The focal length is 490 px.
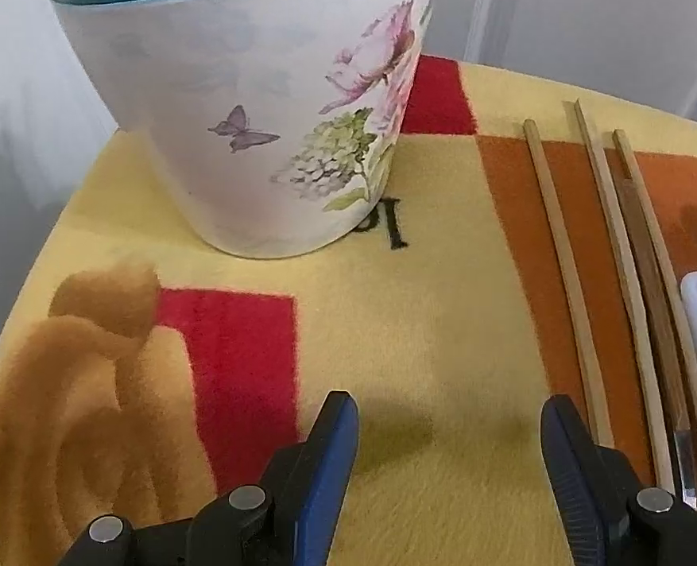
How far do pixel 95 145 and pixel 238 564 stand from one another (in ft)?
2.41

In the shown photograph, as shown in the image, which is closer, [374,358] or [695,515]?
[695,515]

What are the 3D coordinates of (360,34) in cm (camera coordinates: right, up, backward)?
(0.1, 5.6, -10.2)

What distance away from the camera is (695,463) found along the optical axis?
0.13 m

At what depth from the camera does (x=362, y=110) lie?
12.8 centimetres

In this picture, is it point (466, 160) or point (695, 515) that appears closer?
point (695, 515)

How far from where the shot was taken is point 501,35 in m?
0.48

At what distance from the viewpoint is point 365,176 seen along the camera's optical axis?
0.16m

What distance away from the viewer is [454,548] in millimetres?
127

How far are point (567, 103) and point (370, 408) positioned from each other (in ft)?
0.60

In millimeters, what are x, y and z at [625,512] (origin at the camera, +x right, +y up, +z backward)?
(46, -40, -67)

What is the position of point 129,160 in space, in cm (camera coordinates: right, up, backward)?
(-10.7, 5.7, -21.4)

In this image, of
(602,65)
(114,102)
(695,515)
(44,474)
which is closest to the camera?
(695,515)

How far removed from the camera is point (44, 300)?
17.8 cm

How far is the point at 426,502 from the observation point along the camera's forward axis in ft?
0.44

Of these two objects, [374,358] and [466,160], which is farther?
[466,160]

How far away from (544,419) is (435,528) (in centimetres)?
5.0

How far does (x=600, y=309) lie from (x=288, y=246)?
11.7 centimetres

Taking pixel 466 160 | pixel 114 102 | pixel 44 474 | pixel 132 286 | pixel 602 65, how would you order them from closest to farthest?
pixel 114 102, pixel 44 474, pixel 132 286, pixel 466 160, pixel 602 65

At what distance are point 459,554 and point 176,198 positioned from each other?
0.15 meters

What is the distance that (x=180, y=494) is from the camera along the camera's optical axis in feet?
0.46

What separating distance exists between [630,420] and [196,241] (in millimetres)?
174

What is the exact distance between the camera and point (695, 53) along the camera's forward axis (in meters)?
0.42
